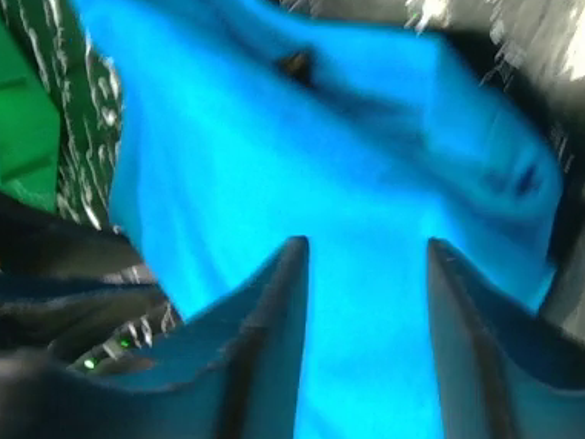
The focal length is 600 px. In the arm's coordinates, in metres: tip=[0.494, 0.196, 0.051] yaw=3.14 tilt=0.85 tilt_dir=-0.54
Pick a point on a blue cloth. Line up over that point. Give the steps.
Blue cloth: pixel (386, 157)
Spot straight below the gripper: (420, 213)
Error right in the picture ≈ -0.018 m
Error up in the picture ≈ 0.009 m
Picture right, in the arm's axes = (cos(yaw), sin(yaw)) = (cos(3.14), sin(3.14)) = (-1.000, 0.002)
Picture up, in the arm's axes = (-sin(yaw), cos(yaw)) = (-0.002, -1.000)
Move = error right * picture right + error up * picture up = -0.018 * (-1.000, 0.002) + 0.009 * (-0.002, -1.000) = (0.018, -0.009) m
Target = tip + move = (0.494, 0.196) + (0.018, -0.009) = (0.512, 0.187) m
Length of the move = sqrt(0.018^2 + (-0.009)^2) = 0.02012 m
Lined up before moving (within 0.02 m)? 0.02012 >= 0.02, so no
